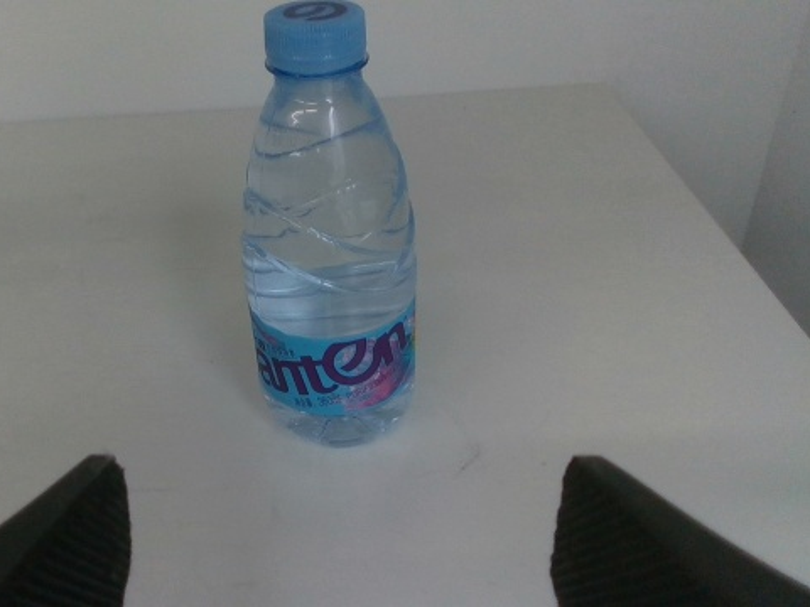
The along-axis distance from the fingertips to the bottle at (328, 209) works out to 14.9 cm.
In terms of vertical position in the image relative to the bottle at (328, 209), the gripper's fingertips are further down.
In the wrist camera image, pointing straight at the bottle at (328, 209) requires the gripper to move up.
